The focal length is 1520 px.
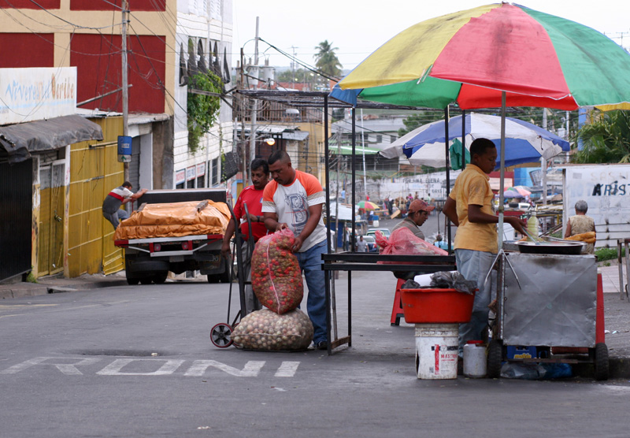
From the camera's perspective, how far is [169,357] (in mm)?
13932

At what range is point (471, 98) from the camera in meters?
15.6

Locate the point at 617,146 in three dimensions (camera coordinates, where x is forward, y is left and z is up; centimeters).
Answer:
(3857, -770, 185)

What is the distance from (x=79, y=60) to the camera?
5867cm

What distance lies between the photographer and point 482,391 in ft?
36.5

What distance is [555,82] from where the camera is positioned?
1117cm

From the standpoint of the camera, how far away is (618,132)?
37.6m

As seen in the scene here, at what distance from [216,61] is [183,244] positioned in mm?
38118

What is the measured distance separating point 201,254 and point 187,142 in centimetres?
3055

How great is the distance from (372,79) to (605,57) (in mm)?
1880

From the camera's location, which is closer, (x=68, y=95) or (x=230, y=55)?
(x=68, y=95)

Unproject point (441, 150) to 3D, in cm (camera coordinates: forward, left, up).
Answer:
(2740, -228, 123)

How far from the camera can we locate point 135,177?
5630cm

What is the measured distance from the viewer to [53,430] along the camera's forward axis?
29.5 feet

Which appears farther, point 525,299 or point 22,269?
point 22,269

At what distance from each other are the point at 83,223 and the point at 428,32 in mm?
30118

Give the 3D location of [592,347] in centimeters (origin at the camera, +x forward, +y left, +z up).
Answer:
(1178, -216, -100)

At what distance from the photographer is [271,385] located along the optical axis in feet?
37.9

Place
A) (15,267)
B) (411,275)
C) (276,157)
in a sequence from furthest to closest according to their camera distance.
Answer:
(15,267) → (411,275) → (276,157)

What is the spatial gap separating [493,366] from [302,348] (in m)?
3.03

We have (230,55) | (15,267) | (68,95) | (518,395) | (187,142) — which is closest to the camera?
(518,395)

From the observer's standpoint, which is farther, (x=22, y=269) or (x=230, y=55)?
(x=230, y=55)

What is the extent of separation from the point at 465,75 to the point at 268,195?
3835mm
